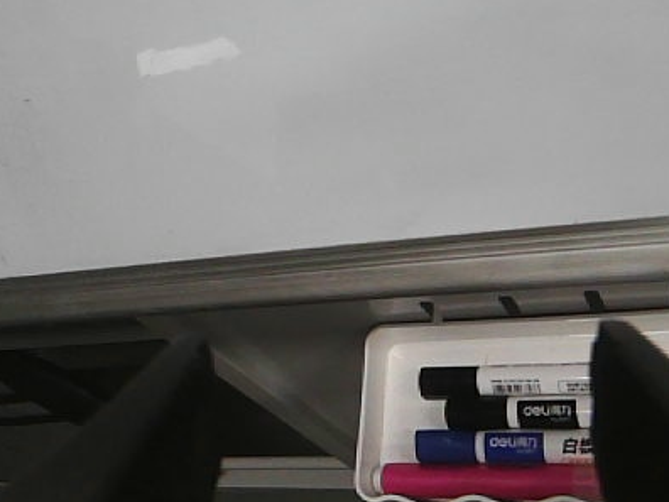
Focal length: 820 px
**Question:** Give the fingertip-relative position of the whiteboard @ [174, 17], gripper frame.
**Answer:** left by 7.4 centimetres / up by 1.9 centimetres / forward by 18.3 centimetres

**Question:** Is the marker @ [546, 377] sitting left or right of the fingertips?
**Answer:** right

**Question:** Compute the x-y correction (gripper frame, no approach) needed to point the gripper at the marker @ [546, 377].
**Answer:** right by 7.4 centimetres / down by 16.8 centimetres

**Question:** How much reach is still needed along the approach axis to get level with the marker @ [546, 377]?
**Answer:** 24.2 centimetres

